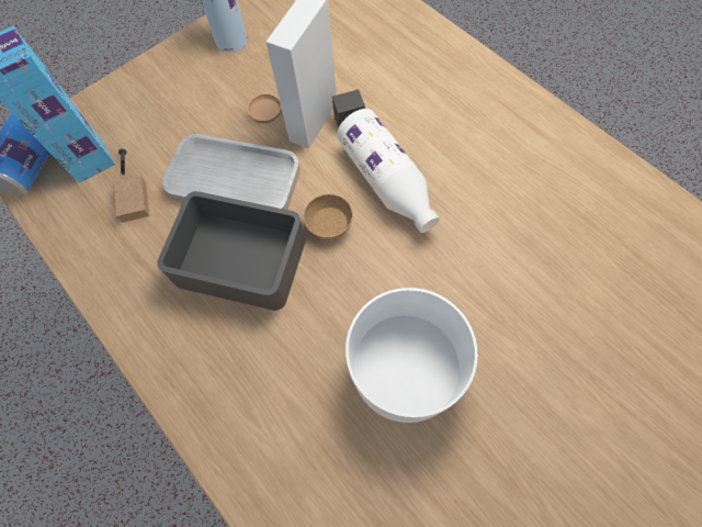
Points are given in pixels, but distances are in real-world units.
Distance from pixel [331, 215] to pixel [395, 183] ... 10.4 centimeters
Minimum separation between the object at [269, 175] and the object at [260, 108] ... 4.9 centimeters
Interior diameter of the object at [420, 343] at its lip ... 13.4 centimeters
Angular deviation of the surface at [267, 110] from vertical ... 89°
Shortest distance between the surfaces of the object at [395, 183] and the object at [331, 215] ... 3.9 centimeters
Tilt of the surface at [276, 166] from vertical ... 90°
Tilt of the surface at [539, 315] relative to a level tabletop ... 0°
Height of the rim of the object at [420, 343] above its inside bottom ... 8.1 centimeters
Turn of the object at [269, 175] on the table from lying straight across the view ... 14°
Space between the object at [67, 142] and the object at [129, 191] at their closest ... 4.2 centimeters
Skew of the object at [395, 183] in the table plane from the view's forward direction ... 26°
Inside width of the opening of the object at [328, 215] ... 6.4 centimeters
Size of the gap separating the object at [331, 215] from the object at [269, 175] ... 3.1 centimeters
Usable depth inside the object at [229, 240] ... 5.1 centimeters
